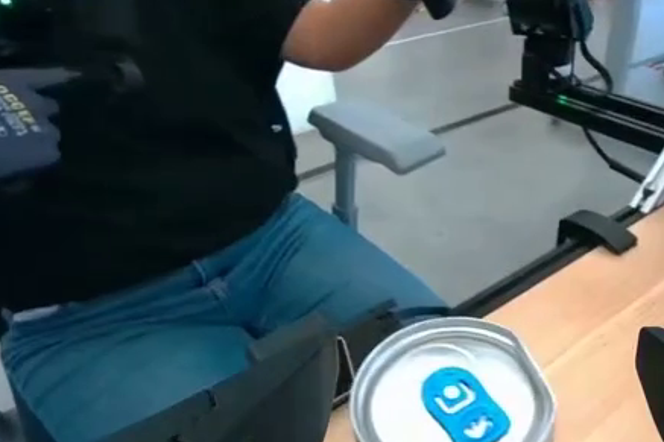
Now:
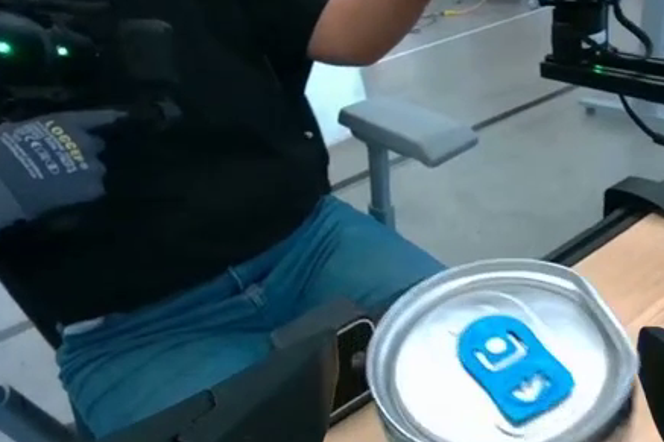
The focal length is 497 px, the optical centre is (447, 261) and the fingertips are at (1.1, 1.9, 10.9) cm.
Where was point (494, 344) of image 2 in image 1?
[450, 391]
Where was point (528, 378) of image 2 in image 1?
[476, 420]
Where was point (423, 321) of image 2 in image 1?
[393, 365]
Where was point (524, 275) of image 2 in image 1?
[474, 331]
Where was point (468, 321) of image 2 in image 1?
[430, 370]
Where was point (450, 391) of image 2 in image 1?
[416, 427]
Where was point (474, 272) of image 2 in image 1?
[435, 326]
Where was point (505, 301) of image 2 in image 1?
[459, 354]
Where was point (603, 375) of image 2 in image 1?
[531, 418]
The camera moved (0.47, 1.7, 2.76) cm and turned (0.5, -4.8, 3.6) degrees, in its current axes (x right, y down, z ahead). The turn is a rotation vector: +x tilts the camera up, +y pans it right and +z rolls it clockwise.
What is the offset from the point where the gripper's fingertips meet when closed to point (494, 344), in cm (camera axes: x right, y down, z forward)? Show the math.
In image 1: (450, 391)
Lens distortion: small
Without the rotation = (450, 391) rotated by (-0.5, 4.8, -3.6) degrees = (500, 395)
Parallax in y = 395 − 344 = 51 px
Pixels from centre = 395 − 261 = 134 px
Depth = (focal length × move down − pixels from centre × move ahead) ÷ parallax = (497 × 1.7 − 134 × 2.76) ÷ 51 = (844.9 − 369.84) ÷ 51 = 475.06 ÷ 51 = 9.3 cm
Right of the camera = (x − centre x) × depth ÷ focal length = (494 − 447) × 9.3 ÷ 497 = 0.9 cm
Down from the camera = (y − centre y) × depth ÷ focal length = (344 − 261) × 9.3 ÷ 497 = 1.6 cm
From the fingertips = (right, down, depth) − fingertips = (0.9, 1.6, 9.3) − (1.1, 1.9, 10.9) = (-0.2, -0.3, -1.6) cm
Between the fingers? yes
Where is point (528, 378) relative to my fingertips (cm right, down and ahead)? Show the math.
In image 1: (476, 420)
Lens distortion: small
Without the rotation = (476, 420) rotated by (-0.5, 4.8, -3.6) degrees = (528, 423)
Parallax in y = 423 − 378 = 45 px
Pixels from centre = 423 − 261 = 162 px
Depth = (focal length × move down − pixels from centre × move ahead) ÷ parallax = (497 × 1.7 − 162 × 2.76) ÷ 45 = (844.9 − 447.12) ÷ 45 = 397.78 ÷ 45 = 8.8 cm
Right of the camera = (x − centre x) × depth ÷ focal length = (528 − 447) × 8.8 ÷ 497 = 1.4 cm
Down from the camera = (y − centre y) × depth ÷ focal length = (378 − 261) × 8.8 ÷ 497 = 2.1 cm
From the fingertips = (right, down, depth) − fingertips = (1.4, 2.1, 8.8) − (1.1, 1.9, 10.9) = (0.3, 0.2, -2.1) cm
Between the fingers? yes
